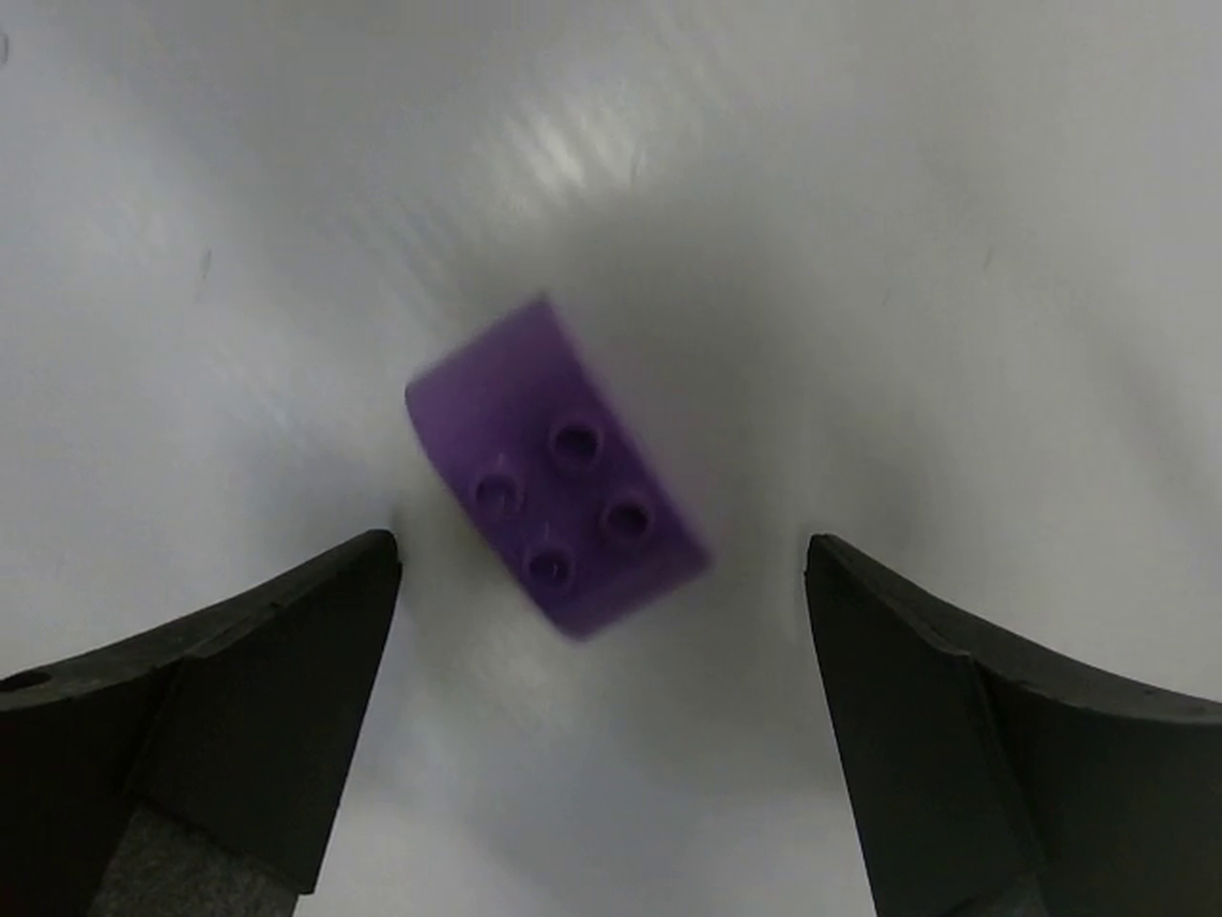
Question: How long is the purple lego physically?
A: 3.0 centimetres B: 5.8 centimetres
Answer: B

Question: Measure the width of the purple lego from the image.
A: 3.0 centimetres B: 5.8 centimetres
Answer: A

